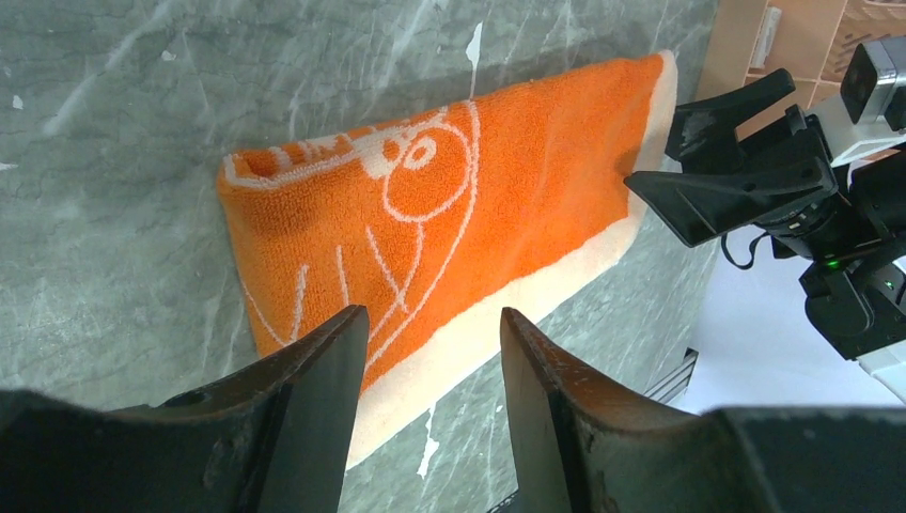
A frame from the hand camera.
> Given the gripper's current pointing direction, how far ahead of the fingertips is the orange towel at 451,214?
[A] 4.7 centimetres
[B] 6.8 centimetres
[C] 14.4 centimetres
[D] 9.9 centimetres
[D] 9.9 centimetres
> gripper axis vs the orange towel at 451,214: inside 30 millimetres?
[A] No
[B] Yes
[A] No
